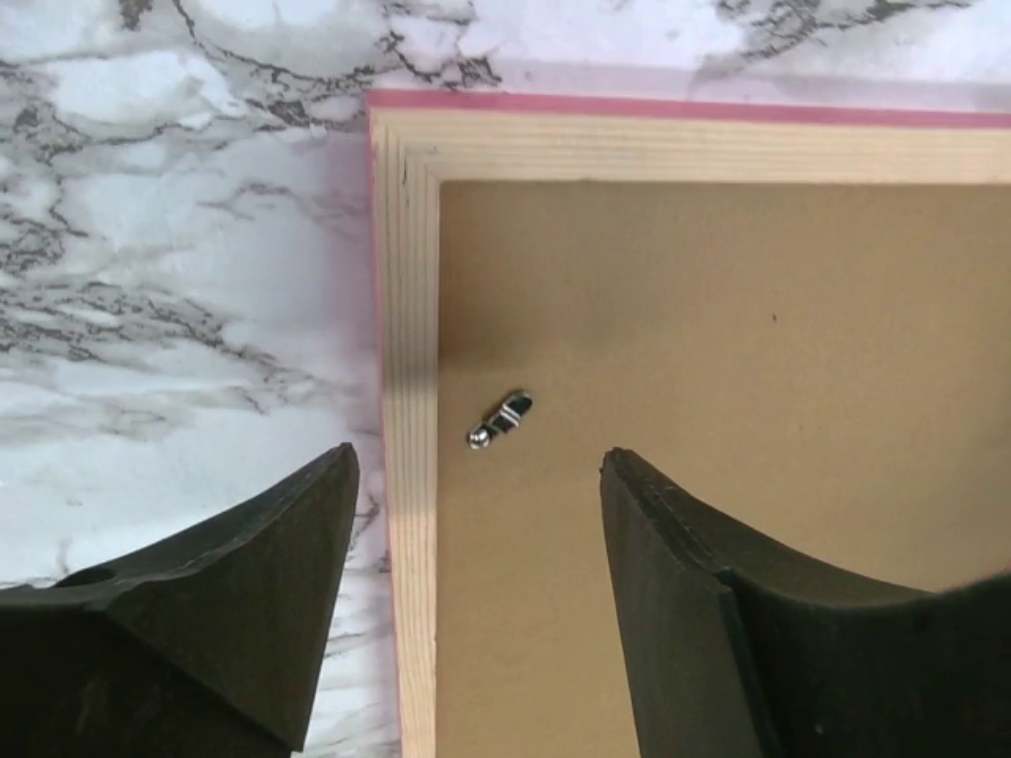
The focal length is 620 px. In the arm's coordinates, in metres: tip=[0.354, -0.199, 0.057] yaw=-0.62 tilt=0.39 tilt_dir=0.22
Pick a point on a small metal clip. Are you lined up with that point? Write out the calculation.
Small metal clip: pixel (511, 411)
Where the gripper would land: (455, 387)
Offset right in the image ≈ 0.016 m
Offset up in the image ≈ -0.010 m
Image right, in the arm's axes = (cos(yaw), sin(yaw)) = (cos(-0.62), sin(-0.62)) = (0.814, -0.581)
Image up, in the arm's axes = (-sin(yaw), cos(yaw)) = (0.581, 0.814)
Move = offset right × image right + offset up × image up = 0.016 × (0.814, -0.581) + (-0.010) × (0.581, 0.814) = (0.007, -0.017) m
Goal = tip + move = (0.354, -0.199) + (0.007, -0.017) = (0.361, -0.216) m
Length of the move = √(0.007² + (-0.017)²) = 0.018 m
Lined up (within 0.02 m)? 0.018 < 0.02, so yes
